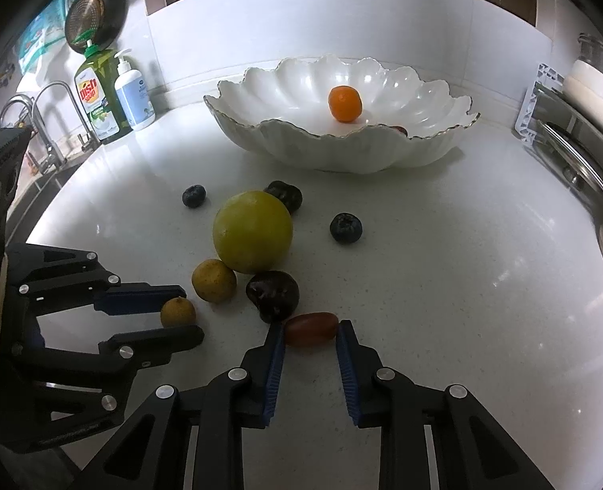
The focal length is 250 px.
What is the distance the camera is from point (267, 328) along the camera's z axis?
0.133m

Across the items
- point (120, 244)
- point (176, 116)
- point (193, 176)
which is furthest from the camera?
point (176, 116)

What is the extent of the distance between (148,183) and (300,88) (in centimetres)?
24.3

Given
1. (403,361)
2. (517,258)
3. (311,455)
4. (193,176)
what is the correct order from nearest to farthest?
(311,455)
(403,361)
(517,258)
(193,176)

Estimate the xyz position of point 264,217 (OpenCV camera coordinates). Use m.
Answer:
(-0.019, -0.014, 0.127)

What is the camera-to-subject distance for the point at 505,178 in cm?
20.9

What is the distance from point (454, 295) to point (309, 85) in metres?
0.331

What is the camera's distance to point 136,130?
38.5 cm

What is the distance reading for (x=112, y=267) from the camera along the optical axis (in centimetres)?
17.1

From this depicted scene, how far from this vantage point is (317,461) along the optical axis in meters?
0.085

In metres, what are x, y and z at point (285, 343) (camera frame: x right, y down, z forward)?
(-0.008, 0.050, 0.119)

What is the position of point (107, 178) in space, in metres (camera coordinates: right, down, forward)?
(-0.299, -0.108, 0.280)

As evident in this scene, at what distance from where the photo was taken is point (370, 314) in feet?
0.435

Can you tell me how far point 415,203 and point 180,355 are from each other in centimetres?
20.4

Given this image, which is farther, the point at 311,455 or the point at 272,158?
the point at 272,158

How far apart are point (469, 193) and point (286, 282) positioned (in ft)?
0.633

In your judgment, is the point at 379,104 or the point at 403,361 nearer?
the point at 403,361

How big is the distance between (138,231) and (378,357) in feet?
0.726

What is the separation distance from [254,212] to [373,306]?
8.5cm

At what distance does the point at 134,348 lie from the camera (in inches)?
3.50

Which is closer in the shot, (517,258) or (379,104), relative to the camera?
(517,258)

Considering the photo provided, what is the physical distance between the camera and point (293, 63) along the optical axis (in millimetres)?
293

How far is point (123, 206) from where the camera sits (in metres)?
0.223
